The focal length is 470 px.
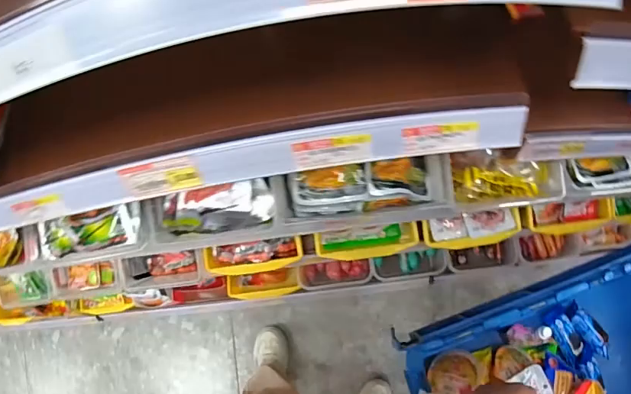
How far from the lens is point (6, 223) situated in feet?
1.36

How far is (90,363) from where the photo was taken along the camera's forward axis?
127.5 centimetres

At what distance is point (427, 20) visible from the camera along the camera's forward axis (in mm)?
389

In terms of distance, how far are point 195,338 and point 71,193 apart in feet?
3.23

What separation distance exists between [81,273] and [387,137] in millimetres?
698

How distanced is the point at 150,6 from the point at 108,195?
250mm

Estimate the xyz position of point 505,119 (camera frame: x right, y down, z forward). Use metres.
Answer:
(0.158, -0.069, 0.365)

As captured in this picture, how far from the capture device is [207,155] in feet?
1.26

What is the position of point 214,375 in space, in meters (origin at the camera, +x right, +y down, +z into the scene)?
(-0.289, 0.502, 1.236)

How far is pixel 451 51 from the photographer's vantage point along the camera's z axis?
39.4 centimetres

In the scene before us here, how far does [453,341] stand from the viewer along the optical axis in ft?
1.66

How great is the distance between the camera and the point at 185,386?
1235 mm

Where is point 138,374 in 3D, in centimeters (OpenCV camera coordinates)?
(-53.5, 52.2, 126.0)

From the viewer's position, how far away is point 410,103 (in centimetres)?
36.2

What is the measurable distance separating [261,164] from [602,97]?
0.35m

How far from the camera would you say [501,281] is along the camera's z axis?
3.976 feet
